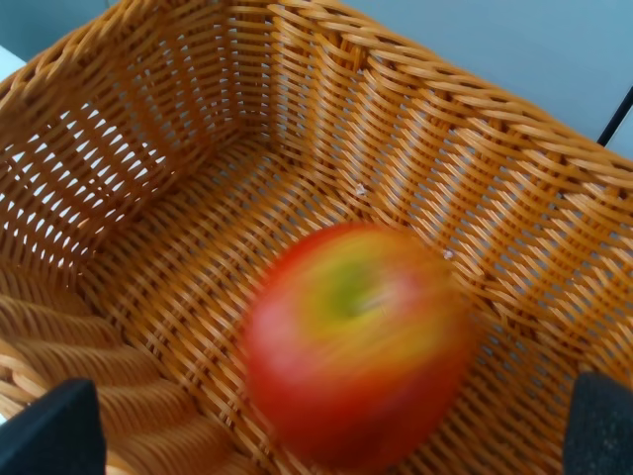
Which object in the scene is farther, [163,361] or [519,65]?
[519,65]

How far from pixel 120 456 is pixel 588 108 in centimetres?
29.1

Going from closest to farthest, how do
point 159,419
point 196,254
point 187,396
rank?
1. point 159,419
2. point 187,396
3. point 196,254

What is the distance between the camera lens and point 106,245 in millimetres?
308

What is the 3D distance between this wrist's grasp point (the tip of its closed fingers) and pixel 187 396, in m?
0.160

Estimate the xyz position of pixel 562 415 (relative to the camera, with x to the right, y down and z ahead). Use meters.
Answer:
(0.111, 0.078, 0.271)

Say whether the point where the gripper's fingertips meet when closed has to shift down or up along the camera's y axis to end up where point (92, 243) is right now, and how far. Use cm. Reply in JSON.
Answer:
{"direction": "up", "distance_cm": 2.9}

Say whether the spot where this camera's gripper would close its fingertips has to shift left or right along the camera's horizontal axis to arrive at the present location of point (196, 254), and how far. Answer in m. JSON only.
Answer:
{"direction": "left", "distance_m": 0.066}

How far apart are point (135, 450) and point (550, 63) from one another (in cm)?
28.5

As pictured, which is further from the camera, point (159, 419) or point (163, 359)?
point (163, 359)

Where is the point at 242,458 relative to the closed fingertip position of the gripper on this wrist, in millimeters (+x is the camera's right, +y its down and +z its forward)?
(-35, 61, 134)

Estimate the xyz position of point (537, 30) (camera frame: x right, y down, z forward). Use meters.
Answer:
(0.119, -0.113, 0.322)

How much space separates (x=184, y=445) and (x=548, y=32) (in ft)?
0.890

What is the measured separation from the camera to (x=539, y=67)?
335 millimetres

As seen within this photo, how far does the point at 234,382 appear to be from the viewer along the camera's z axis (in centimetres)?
27.2

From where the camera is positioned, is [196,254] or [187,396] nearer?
[187,396]

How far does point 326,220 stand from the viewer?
0.318 metres

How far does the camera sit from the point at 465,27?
13.72 inches

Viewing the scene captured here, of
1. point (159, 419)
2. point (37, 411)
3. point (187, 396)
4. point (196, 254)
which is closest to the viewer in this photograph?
point (37, 411)

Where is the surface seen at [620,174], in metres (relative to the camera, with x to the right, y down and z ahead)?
(0.113, -0.025, 0.222)

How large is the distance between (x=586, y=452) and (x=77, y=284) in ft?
0.820

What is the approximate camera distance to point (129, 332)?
283 millimetres

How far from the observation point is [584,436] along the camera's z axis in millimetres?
111

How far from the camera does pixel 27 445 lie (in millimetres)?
91

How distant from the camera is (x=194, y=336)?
284mm

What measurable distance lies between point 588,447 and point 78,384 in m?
0.094

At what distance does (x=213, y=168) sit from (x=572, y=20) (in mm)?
203
